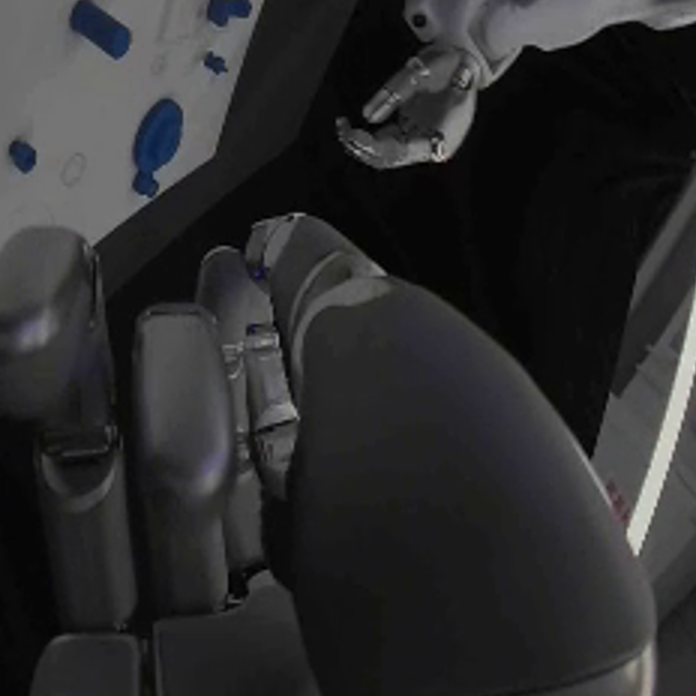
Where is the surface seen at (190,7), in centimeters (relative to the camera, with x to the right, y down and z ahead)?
(-13.0, -22.1, 27.1)

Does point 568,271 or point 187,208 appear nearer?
point 187,208

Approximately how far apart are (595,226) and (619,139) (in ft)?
0.906

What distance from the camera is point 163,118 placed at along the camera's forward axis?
31.8 centimetres

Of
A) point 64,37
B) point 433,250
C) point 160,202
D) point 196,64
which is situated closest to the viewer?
point 64,37

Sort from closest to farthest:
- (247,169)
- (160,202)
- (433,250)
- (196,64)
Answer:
(196,64) → (160,202) → (247,169) → (433,250)

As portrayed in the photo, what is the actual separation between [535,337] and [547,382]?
105 mm

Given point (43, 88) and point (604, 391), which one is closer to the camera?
point (43, 88)

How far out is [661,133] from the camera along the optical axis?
108.0cm

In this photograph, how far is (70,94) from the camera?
0.201m

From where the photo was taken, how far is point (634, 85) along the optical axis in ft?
3.504

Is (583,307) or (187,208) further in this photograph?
(583,307)

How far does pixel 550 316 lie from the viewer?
1026mm

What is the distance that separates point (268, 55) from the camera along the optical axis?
0.495 metres

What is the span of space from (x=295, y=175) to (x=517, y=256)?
0.595m

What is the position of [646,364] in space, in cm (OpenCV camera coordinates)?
(240.5, 12.2, 273.5)

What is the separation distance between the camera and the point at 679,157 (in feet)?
3.563

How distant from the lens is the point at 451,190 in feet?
3.171

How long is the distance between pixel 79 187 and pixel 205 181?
295 millimetres

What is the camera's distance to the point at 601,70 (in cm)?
105.7

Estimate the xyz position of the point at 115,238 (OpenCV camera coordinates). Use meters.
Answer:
(-0.246, -0.091, 0.381)

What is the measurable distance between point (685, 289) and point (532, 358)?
2.787 metres

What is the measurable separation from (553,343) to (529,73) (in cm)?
66.7
